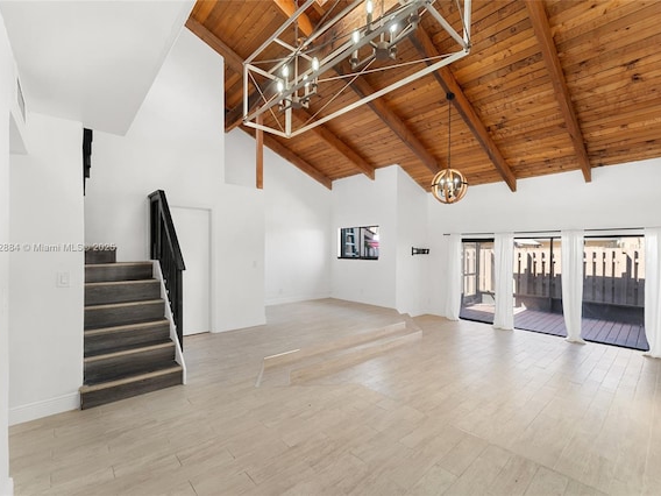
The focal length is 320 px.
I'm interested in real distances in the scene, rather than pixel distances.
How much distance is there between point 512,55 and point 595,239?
12.0 ft

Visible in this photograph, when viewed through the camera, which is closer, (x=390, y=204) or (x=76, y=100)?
(x=76, y=100)

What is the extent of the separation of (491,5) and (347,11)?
184 centimetres

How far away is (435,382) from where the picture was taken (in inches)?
146

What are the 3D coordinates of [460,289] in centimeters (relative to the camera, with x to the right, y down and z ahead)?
(291, 93, 707)

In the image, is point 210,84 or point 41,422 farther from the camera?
point 210,84

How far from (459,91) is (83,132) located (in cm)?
464

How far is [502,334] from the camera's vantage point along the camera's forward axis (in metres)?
5.92

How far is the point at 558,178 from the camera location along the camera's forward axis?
18.8 feet

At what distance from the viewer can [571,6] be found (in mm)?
3346

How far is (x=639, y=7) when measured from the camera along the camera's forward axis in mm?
3146

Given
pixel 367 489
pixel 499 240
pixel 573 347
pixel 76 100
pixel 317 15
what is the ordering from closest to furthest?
pixel 367 489
pixel 76 100
pixel 317 15
pixel 573 347
pixel 499 240

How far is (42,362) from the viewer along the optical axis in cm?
276

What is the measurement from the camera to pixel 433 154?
21.2ft

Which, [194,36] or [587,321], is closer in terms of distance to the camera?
[194,36]

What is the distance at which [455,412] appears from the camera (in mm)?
2985

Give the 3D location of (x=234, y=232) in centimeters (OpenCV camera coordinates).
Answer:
(-164, -27, 551)

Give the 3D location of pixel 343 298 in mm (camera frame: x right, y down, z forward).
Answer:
(359, 1338, 8415)

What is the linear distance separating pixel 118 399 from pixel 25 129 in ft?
7.84

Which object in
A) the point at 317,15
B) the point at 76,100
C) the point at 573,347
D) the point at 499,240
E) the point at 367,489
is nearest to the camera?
the point at 367,489

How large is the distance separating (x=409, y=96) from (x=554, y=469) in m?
4.99

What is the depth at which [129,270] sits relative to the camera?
3938 millimetres

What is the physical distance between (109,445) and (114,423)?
1.00ft
